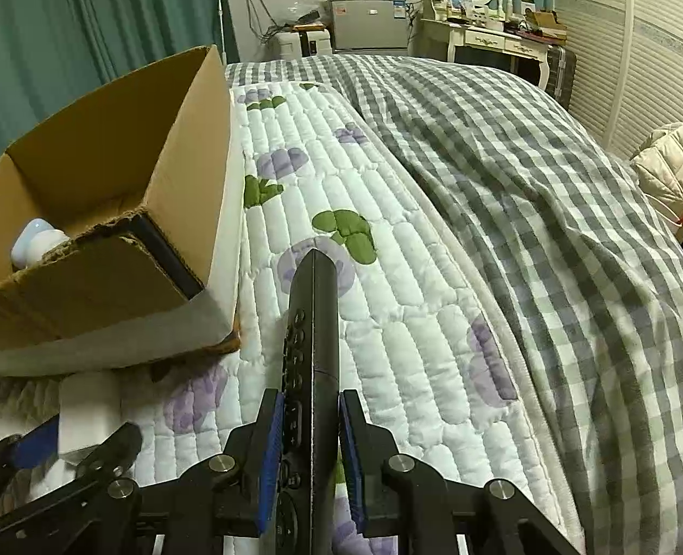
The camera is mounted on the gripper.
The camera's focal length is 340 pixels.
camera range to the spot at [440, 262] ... 18.1 cm
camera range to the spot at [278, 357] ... 16.2 cm
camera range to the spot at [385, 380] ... 14.5 cm
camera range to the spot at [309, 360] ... 11.1 cm
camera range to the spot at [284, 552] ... 7.3 cm
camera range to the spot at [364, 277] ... 18.1 cm
